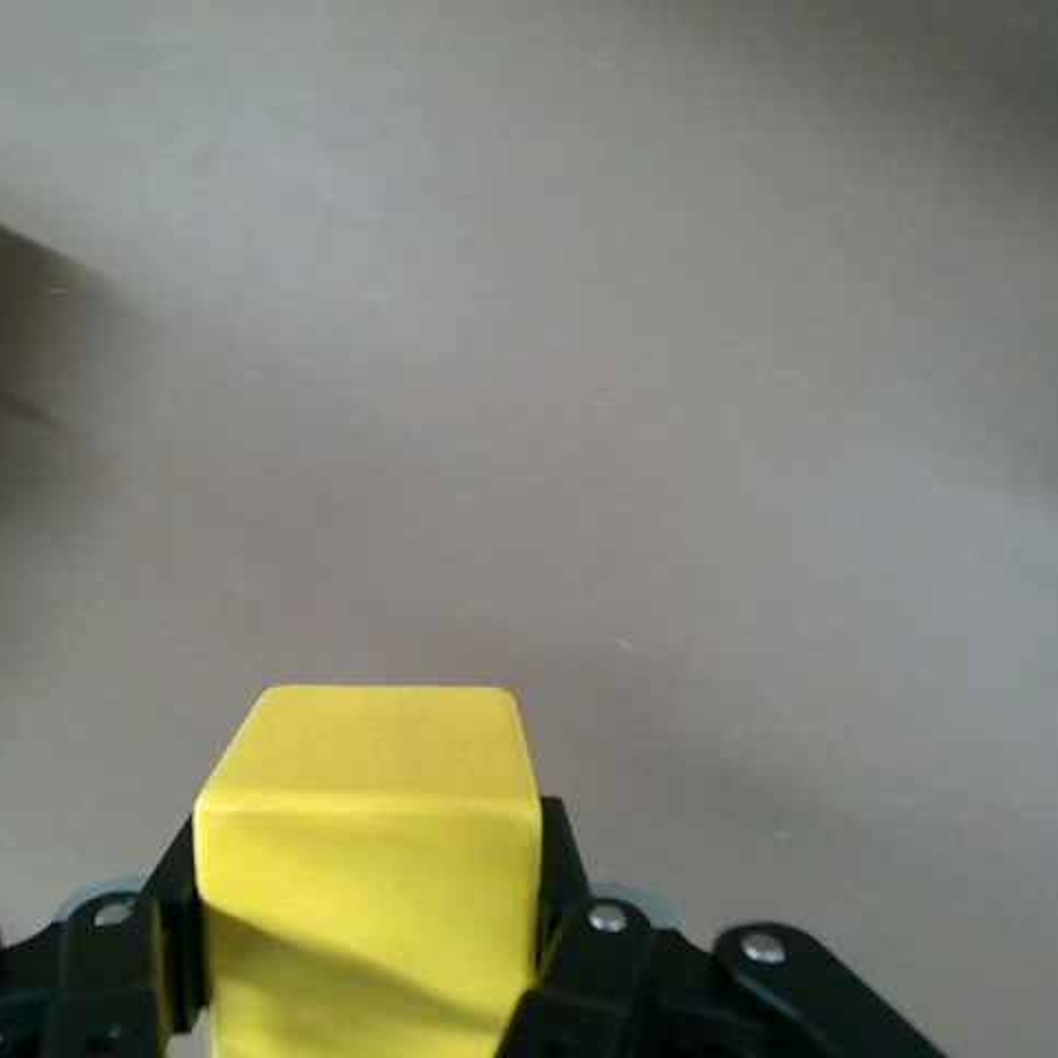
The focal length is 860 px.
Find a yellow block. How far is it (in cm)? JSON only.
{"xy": [366, 816], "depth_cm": 11.9}
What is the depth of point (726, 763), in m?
0.522
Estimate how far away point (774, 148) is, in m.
0.469
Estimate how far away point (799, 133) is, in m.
0.467
